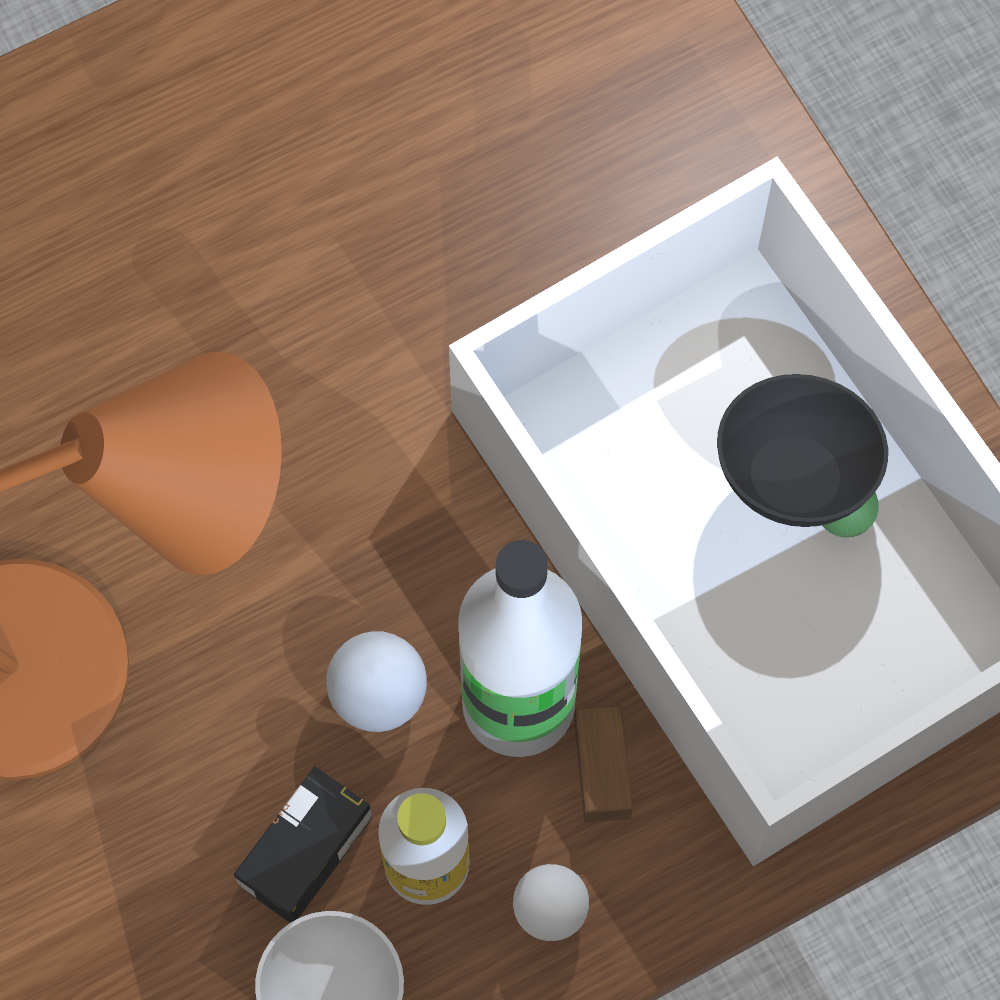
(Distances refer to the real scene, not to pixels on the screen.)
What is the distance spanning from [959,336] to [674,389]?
109.3 cm

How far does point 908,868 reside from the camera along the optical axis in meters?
2.850

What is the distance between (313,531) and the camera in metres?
1.979

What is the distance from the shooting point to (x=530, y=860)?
1.904 metres

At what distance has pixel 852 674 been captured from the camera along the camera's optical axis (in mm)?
1943

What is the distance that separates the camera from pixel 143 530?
1.621 metres

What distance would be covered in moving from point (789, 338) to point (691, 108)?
0.192 metres

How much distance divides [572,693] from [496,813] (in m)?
0.113

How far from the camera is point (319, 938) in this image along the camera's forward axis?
1.877 m

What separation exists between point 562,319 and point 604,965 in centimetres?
43.1

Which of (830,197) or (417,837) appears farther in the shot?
(830,197)

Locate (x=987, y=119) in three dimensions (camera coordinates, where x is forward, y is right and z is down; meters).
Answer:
(3.121, 0.528, -0.412)

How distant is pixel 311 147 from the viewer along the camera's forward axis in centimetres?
207.6

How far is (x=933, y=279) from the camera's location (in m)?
3.059

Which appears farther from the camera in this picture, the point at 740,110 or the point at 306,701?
the point at 740,110

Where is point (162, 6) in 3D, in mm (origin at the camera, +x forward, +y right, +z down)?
(2113, -248, -362)

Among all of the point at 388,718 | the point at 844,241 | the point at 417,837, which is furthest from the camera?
the point at 844,241
